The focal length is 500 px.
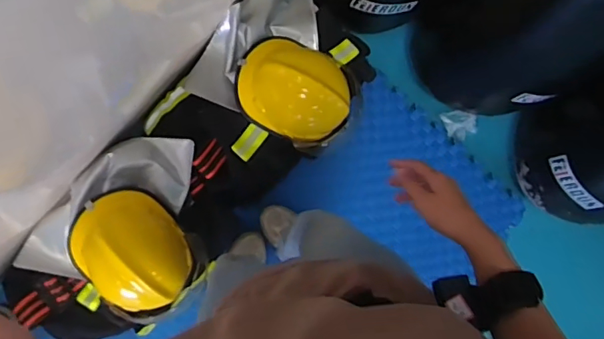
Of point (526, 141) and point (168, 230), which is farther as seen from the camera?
point (526, 141)

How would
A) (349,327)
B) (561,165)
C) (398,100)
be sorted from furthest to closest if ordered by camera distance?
(398,100) → (561,165) → (349,327)

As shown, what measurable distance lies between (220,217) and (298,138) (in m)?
0.287

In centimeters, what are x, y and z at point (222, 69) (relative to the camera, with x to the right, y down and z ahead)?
(-20.6, -25.9, 127.4)

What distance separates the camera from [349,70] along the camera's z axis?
4.229ft

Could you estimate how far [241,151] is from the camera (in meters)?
1.282

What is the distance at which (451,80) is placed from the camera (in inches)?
61.55

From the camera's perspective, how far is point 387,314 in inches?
15.33

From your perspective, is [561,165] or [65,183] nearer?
[65,183]

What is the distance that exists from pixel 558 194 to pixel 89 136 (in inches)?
48.56

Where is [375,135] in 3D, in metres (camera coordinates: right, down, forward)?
(0.215, -0.099, 1.469)

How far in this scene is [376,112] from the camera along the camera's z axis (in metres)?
1.456

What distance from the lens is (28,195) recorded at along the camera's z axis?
1.149 m

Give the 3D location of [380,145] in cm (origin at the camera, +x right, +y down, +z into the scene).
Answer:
(22.7, -7.1, 145.8)

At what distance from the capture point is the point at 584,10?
40.41 inches

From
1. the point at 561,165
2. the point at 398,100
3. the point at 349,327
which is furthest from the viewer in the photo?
the point at 398,100

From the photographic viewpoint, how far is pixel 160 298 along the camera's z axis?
117.8cm

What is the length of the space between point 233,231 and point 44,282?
0.477 meters

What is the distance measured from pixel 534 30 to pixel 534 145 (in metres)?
0.343

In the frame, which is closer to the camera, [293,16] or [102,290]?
[102,290]

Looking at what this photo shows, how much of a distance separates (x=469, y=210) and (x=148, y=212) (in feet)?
2.787

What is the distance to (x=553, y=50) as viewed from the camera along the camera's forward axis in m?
1.201

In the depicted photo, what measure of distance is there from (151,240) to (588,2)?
3.390 ft
